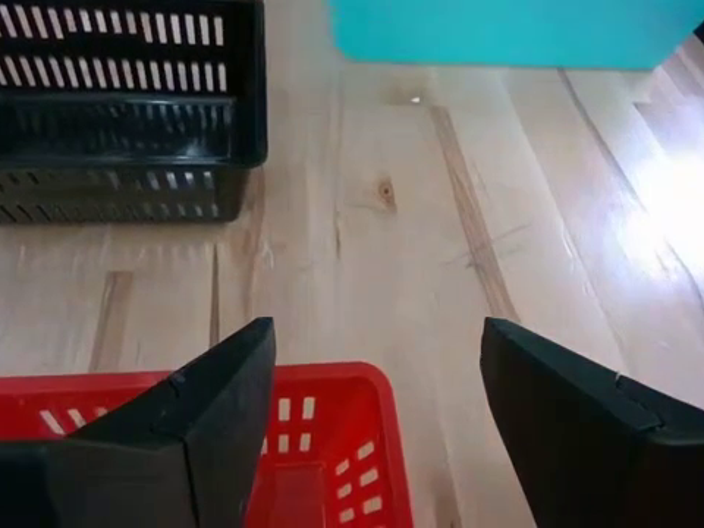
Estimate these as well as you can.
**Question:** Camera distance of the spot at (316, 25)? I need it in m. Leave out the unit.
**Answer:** 0.318

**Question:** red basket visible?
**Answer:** yes

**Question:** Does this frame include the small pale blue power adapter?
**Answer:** no

